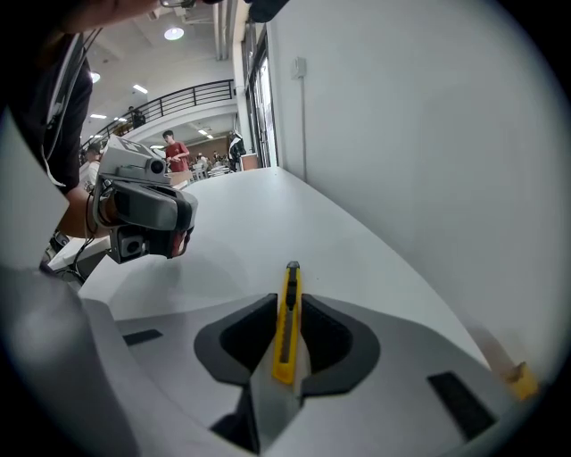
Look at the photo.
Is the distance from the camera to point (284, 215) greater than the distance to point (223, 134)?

no

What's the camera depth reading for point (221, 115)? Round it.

4.04m

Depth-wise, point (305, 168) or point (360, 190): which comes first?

point (360, 190)

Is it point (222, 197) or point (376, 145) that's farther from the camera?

point (222, 197)

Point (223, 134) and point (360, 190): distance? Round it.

6.17m

